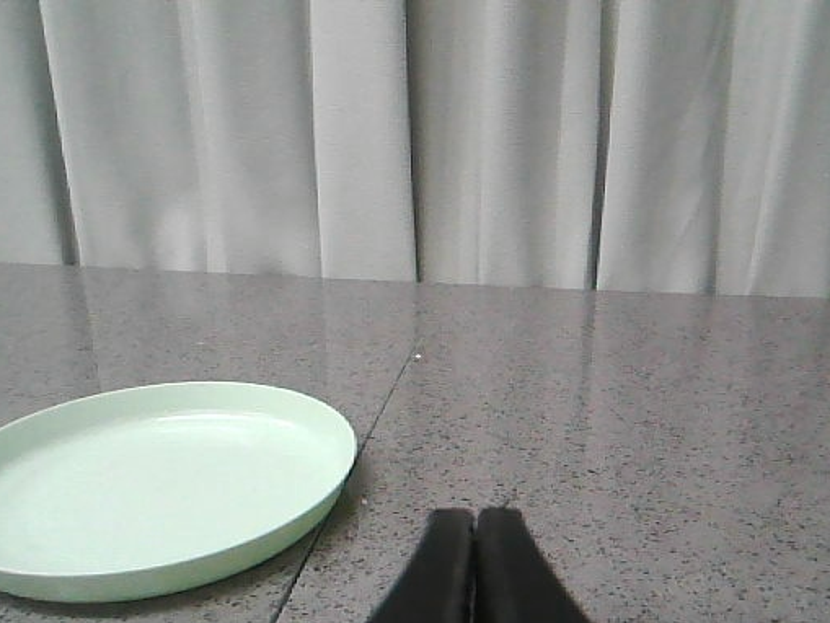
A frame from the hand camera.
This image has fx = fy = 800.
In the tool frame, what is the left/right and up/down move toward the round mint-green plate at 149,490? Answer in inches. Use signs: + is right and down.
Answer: (-6.0, 4.8)
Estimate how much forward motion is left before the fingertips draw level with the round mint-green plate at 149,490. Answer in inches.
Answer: 9.3
